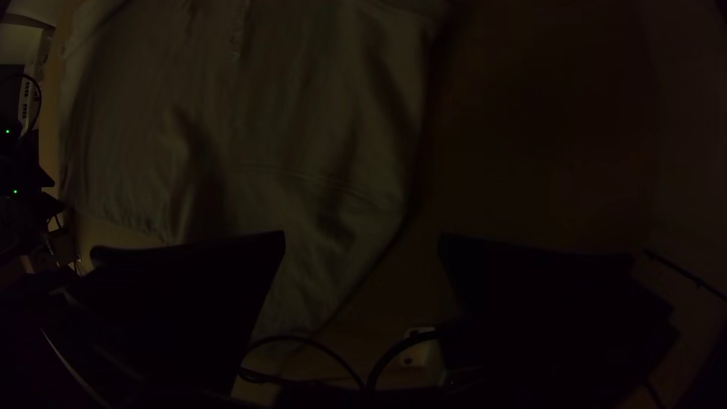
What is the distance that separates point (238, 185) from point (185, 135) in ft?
0.23

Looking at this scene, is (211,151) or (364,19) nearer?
(364,19)

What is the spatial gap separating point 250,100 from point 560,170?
0.25 metres

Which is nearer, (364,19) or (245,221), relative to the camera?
(364,19)

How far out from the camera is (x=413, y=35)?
0.15m

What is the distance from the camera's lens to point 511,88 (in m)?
0.16

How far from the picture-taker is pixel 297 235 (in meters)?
0.19

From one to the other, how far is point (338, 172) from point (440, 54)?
0.11 metres

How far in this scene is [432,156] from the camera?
17.6 cm

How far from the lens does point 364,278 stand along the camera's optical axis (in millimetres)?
191

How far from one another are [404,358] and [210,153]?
0.26 meters

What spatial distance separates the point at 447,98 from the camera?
0.556 ft

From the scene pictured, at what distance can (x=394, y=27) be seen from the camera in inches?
5.99

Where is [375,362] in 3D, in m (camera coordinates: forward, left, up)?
(0.203, -0.013, -0.184)

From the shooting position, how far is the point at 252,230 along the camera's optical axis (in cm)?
19.4

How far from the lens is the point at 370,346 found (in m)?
0.20

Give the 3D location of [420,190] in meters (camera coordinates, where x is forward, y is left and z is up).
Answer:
(0.179, -0.041, -0.012)

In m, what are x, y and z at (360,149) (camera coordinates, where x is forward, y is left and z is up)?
(0.172, 0.001, 0.015)

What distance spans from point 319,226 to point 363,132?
0.07m

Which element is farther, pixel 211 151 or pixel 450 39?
pixel 211 151

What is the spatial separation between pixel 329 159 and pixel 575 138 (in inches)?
7.95
